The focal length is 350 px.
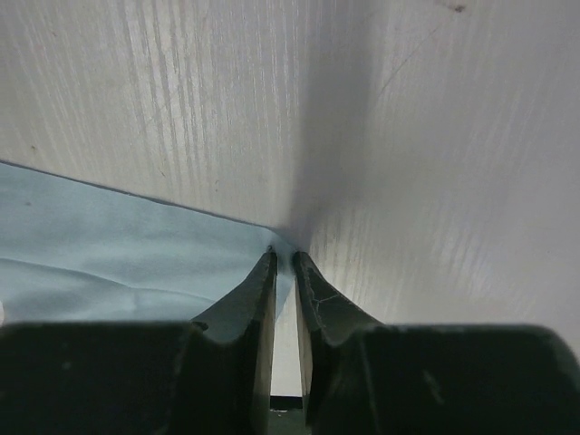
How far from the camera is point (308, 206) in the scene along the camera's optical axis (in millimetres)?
136

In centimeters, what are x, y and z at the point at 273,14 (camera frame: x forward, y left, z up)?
(9.9, 0.5, 5.7)

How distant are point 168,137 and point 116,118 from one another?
0.058 ft

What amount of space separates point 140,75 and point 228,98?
0.03 m

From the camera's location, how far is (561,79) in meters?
0.11

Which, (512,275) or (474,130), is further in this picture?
(512,275)

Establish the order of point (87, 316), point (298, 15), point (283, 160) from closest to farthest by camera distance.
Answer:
1. point (298, 15)
2. point (283, 160)
3. point (87, 316)

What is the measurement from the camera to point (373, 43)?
0.336 ft

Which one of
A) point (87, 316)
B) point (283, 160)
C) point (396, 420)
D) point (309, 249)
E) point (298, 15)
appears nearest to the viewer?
point (396, 420)

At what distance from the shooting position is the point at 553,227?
0.450 ft

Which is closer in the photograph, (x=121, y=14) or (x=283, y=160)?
(x=121, y=14)

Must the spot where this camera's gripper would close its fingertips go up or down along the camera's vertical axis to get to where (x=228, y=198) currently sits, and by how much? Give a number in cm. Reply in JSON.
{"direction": "up", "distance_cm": 2.4}

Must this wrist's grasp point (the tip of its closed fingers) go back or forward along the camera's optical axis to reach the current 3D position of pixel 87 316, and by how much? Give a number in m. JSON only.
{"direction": "forward", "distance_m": 0.029}

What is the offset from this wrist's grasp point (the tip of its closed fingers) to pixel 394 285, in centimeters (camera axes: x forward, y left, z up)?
(0.8, -4.9, -1.3)

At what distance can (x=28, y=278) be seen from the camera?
0.540ft

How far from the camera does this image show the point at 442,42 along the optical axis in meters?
0.10

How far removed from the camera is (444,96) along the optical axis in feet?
0.36

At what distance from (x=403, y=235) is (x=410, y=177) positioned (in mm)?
26

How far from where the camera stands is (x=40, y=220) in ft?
0.47

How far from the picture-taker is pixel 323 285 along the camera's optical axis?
0.10 m

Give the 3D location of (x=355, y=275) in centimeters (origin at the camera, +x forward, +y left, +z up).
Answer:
(15.5, -2.9, -2.5)

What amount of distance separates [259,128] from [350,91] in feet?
0.10

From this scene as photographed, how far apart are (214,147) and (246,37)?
0.04 meters

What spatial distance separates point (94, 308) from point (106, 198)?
7.0cm

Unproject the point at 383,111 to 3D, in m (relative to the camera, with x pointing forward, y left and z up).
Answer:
(0.114, -0.030, 0.034)

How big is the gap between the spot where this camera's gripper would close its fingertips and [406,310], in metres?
0.07
